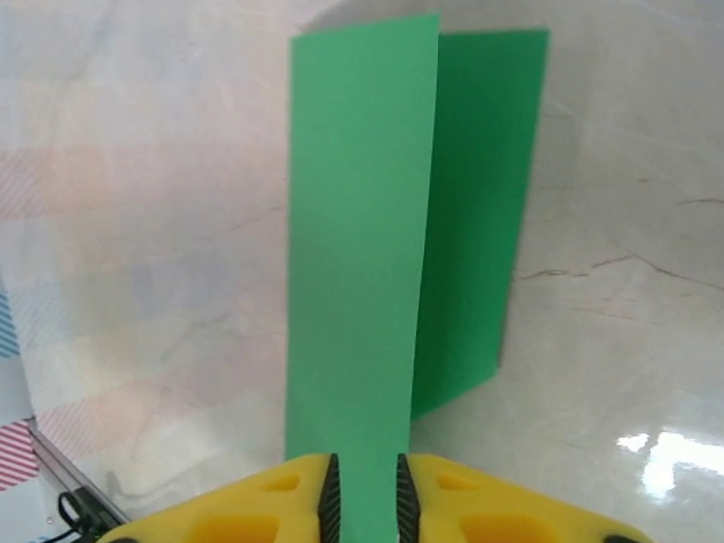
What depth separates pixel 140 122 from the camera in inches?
11.53

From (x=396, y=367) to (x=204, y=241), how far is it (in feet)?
0.505

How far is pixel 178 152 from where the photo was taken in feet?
0.882

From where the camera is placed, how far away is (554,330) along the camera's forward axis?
0.144m

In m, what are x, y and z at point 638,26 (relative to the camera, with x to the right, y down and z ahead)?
(0.060, -0.053, 0.116)

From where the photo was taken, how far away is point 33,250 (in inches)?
19.76

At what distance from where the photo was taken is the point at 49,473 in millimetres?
662

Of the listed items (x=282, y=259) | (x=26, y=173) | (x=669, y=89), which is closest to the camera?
(x=669, y=89)

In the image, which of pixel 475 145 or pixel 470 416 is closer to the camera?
pixel 475 145

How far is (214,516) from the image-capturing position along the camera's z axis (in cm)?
6.9

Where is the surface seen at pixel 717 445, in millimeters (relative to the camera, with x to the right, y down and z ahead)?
(81, 40, 121)

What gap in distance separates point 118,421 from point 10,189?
0.265m

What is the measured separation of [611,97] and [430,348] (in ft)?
0.258

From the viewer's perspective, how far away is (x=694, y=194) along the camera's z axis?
11.5 centimetres

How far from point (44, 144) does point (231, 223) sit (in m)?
0.268

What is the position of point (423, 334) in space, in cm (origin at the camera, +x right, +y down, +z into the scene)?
(1.7, 1.8, 15.2)

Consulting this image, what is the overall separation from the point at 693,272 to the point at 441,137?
65mm

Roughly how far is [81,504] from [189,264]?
1.266 feet

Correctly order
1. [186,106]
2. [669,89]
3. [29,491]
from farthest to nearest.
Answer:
[29,491] > [186,106] > [669,89]

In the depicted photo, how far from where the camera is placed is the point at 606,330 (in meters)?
0.134

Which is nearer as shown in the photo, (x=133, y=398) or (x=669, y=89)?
(x=669, y=89)

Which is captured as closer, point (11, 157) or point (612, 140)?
point (612, 140)

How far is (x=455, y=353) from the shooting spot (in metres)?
0.156
